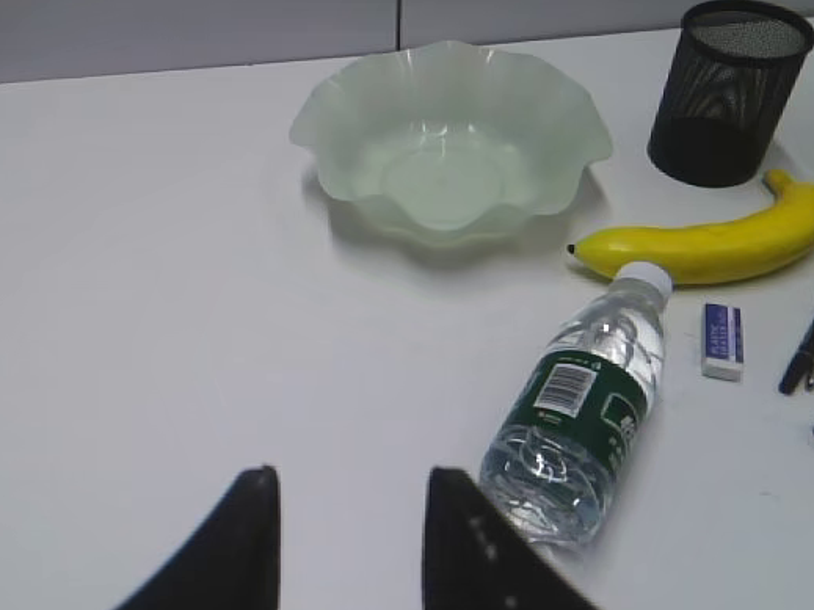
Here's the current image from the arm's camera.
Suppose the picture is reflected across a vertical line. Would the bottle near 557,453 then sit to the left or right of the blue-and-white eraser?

right

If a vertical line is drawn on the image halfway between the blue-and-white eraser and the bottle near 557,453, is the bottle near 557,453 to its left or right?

left

